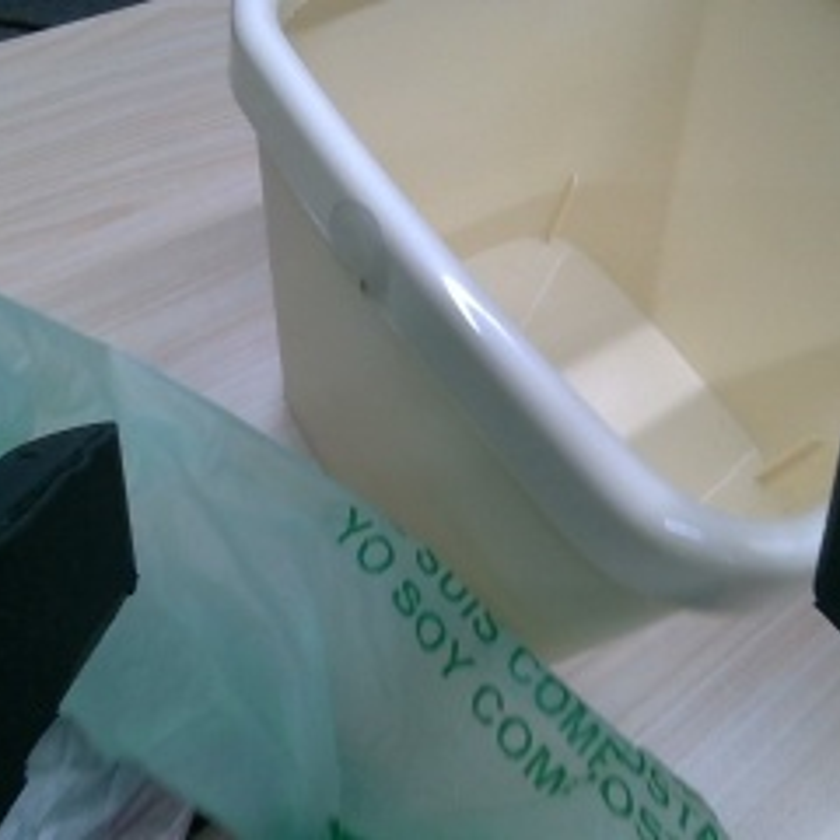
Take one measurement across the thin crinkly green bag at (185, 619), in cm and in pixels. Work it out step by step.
Actual size ~ 6.6 cm
Edges: (137, 760), (250, 432)
Size in pixels = sqrt((250 - 137)**2 + (760 - 432)**2) = 347 px
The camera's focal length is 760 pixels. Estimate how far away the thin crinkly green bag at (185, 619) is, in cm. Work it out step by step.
Depth = focal length * actual size / size in pixels = 760 * 6.6 / 347 = 14.5 cm
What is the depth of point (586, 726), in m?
0.156
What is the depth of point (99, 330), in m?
0.276
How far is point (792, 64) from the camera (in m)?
0.214
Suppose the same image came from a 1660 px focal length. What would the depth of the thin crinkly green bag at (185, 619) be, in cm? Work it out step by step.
Depth = focal length * actual size / size in pixels = 1660 * 6.6 / 347 = 31.6 cm
